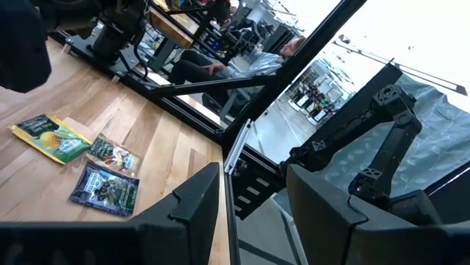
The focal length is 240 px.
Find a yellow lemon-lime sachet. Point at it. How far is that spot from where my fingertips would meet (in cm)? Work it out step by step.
Where the fingertips would meet: at (258, 176), depth ≈ 11.0 cm
Yellow lemon-lime sachet: at (45, 132), depth ≈ 31.4 cm
Forward = object depth − fingertip depth = 31.4 − 11.0 = 20.4 cm
Right of the fingertips ≈ -26.5 cm
Down from the fingertips ≈ -2.2 cm
Distance = √(forward² + right² + down²) = √(20.4² + (-26.5)² + (-2.2)²) = 33.5 cm
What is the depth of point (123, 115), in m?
0.460
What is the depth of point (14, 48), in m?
0.152
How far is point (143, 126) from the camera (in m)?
0.478
